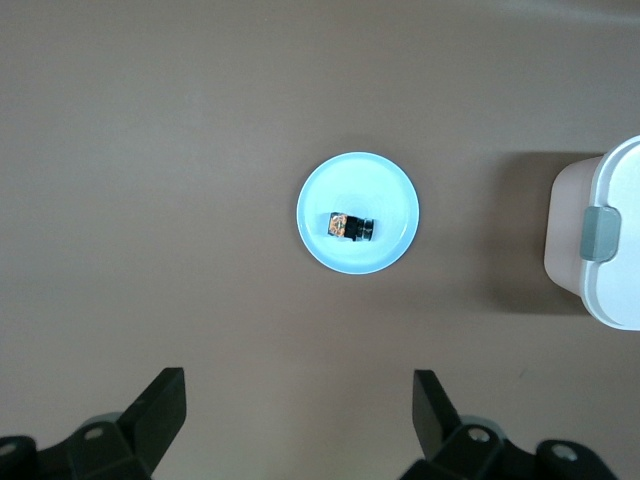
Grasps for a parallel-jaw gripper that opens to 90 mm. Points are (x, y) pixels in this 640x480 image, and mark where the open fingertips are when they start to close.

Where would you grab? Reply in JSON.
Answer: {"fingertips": [[347, 245], [354, 209]]}

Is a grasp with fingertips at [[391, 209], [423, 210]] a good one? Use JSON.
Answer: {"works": true}

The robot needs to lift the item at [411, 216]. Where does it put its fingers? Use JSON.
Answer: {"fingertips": [[386, 207], [428, 213]]}

